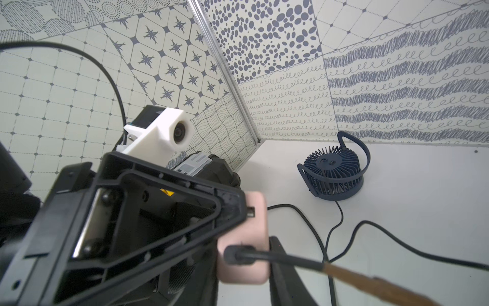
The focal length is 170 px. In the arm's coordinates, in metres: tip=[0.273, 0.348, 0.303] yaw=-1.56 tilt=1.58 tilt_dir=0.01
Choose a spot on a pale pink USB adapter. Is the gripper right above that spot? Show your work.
Pale pink USB adapter: at (250, 233)
Where the gripper would land: (243, 247)
Error right in the picture ≈ 0.007 m
Error up in the picture ≈ 0.002 m
Picture right, in the arm's axes = (cos(yaw), sin(yaw)) = (cos(-1.56), sin(-1.56)) = (0.011, -1.000)
Picture up, in the arm's axes = (-sin(yaw), cos(yaw)) = (1.000, 0.011)
Move = error right × picture right + error up × picture up = 0.007 × (0.011, -1.000) + 0.002 × (1.000, 0.011) = (0.002, -0.007) m
New position = tip + move = (0.273, 0.348) + (0.002, -0.007) = (0.275, 0.341) m
Distance to move = √(0.002² + (-0.007)²) = 0.007 m
Lined up (within 0.02 m)? 0.007 < 0.02, so yes
